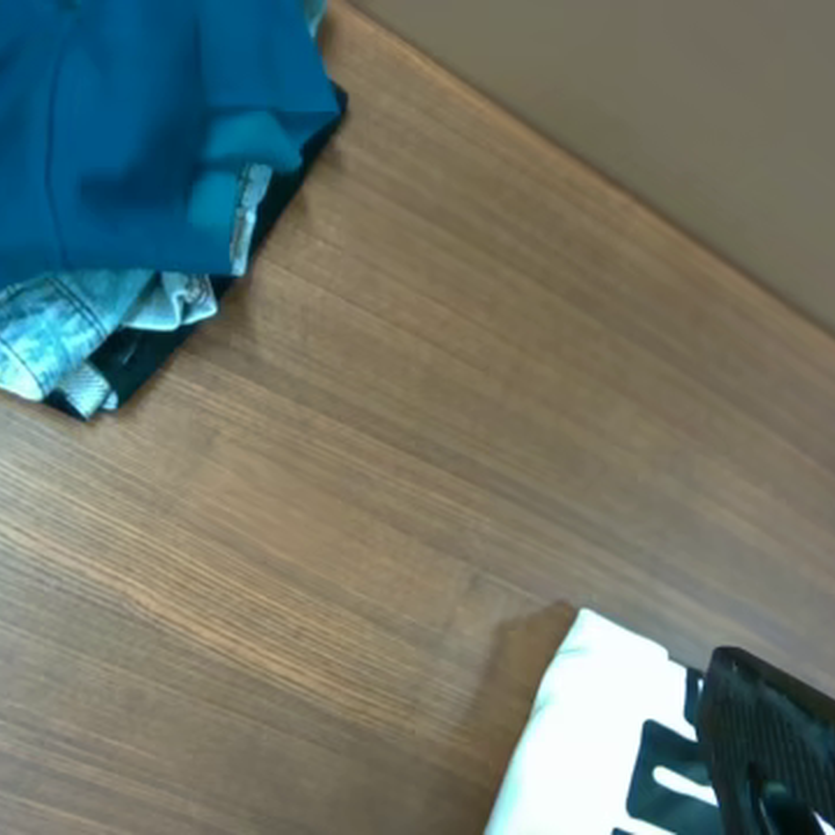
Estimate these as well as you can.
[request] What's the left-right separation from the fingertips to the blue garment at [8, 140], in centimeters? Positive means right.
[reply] -13.3
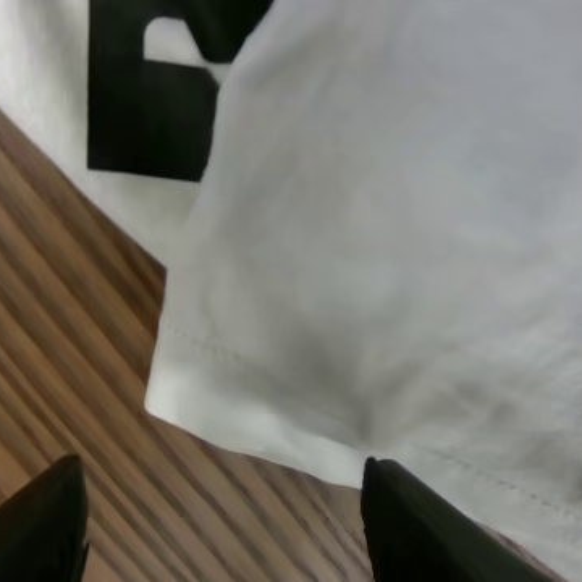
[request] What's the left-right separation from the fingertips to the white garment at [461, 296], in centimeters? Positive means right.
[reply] +4.5
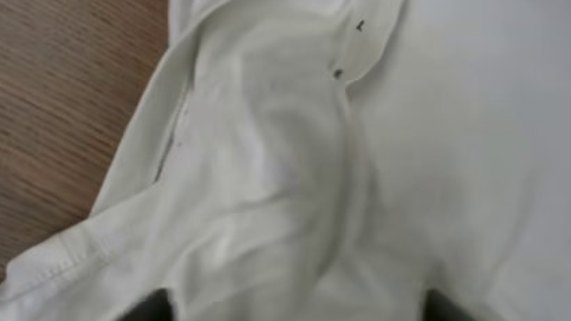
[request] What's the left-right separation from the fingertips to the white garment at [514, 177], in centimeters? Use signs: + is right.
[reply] +10.0
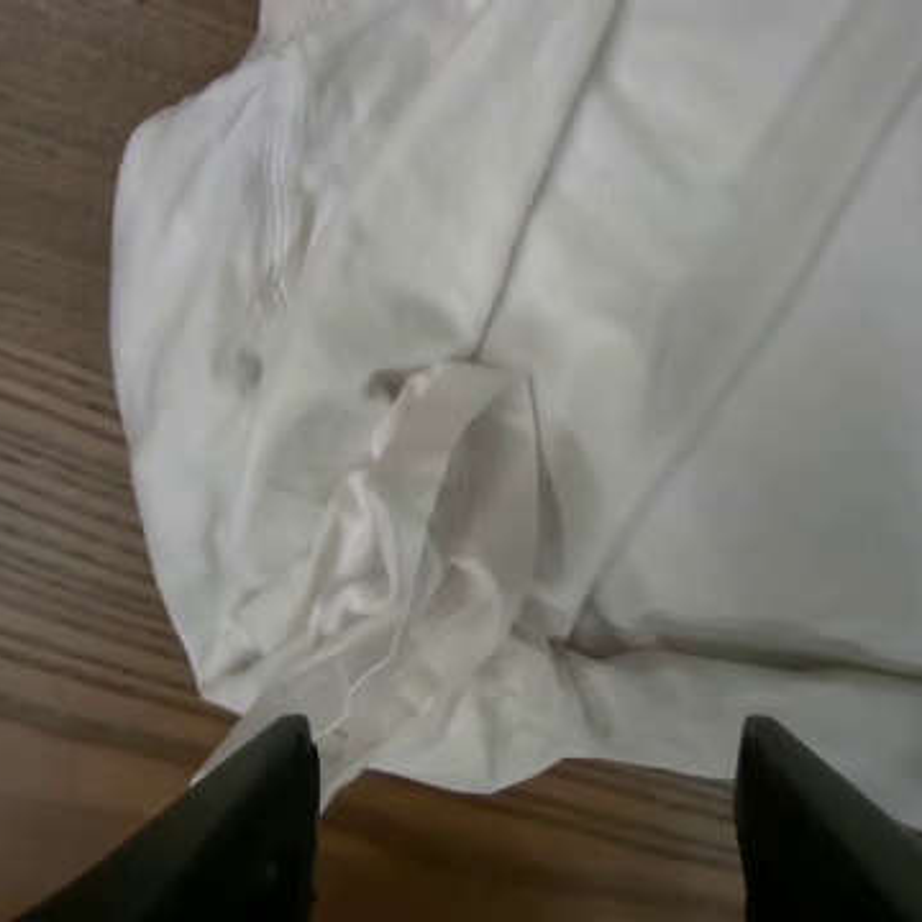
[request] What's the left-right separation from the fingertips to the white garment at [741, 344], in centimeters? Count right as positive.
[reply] +6.1
